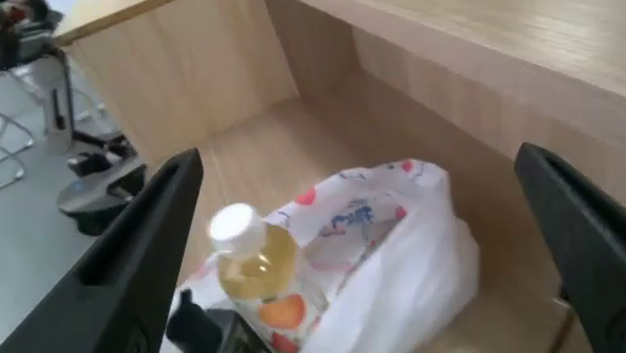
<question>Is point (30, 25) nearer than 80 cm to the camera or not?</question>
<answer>No</answer>
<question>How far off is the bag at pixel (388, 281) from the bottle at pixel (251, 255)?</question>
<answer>116 mm</answer>
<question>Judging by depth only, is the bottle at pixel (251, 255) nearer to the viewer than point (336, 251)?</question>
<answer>Yes</answer>
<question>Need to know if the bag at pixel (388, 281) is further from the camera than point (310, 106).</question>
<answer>No</answer>
